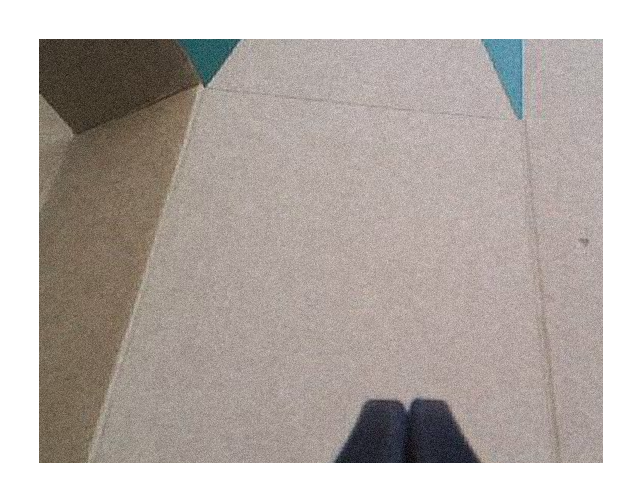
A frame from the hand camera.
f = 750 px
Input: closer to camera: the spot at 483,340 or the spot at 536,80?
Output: The closer one is the spot at 483,340.
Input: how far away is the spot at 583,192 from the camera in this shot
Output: Approximately 39.1 cm.
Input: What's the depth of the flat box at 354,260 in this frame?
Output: Depth: 36.0 cm.
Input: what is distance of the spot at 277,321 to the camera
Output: Its depth is about 33.8 cm.
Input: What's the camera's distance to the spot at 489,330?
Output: It's 34.7 cm away.
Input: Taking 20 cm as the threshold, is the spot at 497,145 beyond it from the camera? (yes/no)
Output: yes
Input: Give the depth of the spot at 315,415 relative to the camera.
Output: About 29.9 cm from the camera.
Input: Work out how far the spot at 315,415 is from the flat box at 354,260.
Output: About 8.7 cm.
